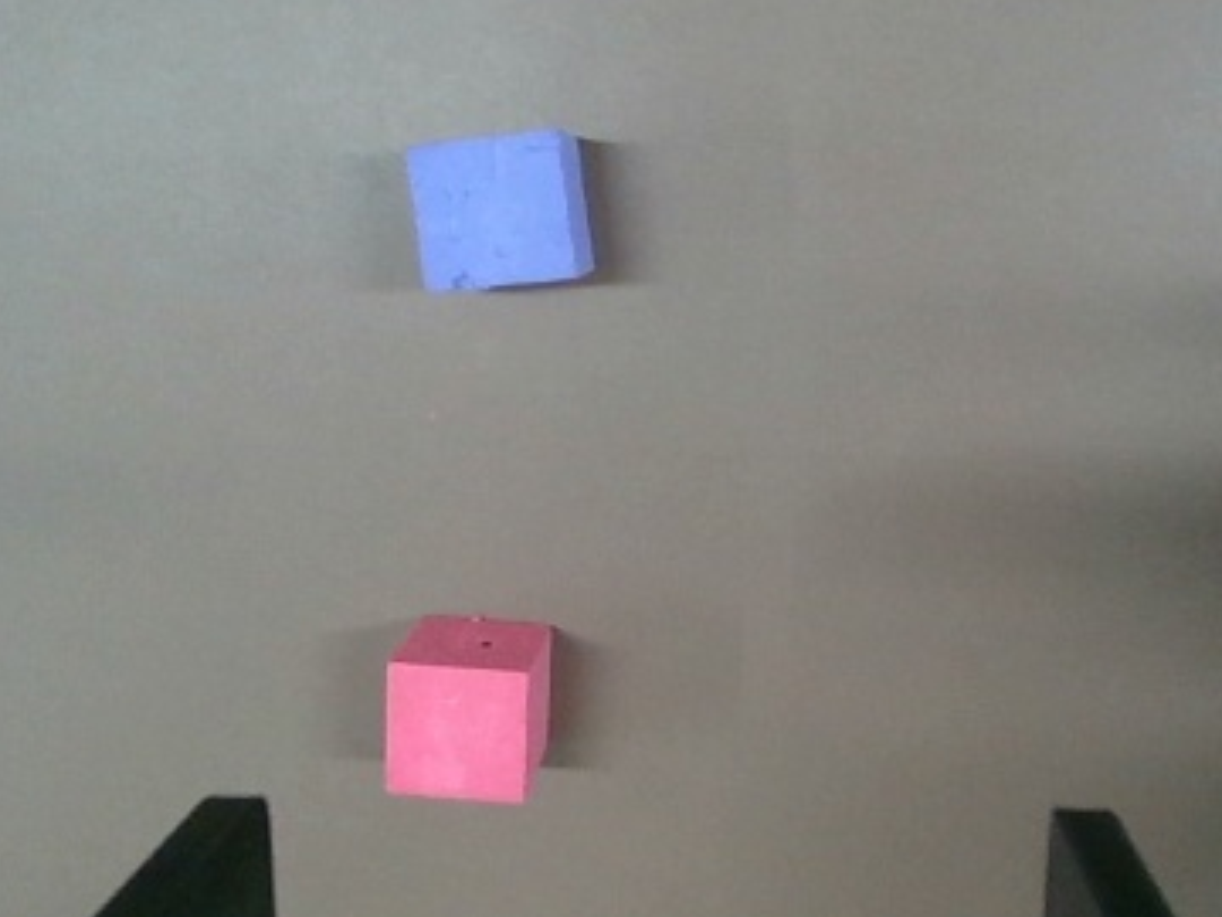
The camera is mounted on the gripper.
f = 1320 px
Operator: How far apart, point to point, are the pinkish-red block located at (466, 677) and the purple-blue block located at (504, 215), in mm?
Robot: The Euclidean distance from the pinkish-red block located at (466, 677) to the purple-blue block located at (504, 215) measures 193 millimeters.
Operator: Give me the depth of the purple-blue block located at (504, 215). In mm, please.
Robot: The camera sees the purple-blue block located at (504, 215) at a depth of 523 millimeters.
Operator: would the purple-blue block located at (504, 215) be more than 100 millimeters across
Answer yes or no.
Robot: no
Operator: Depth reading at the pinkish-red block located at (466, 677), in mm?
Robot: The pinkish-red block located at (466, 677) has a depth from the camera of 550 millimeters.
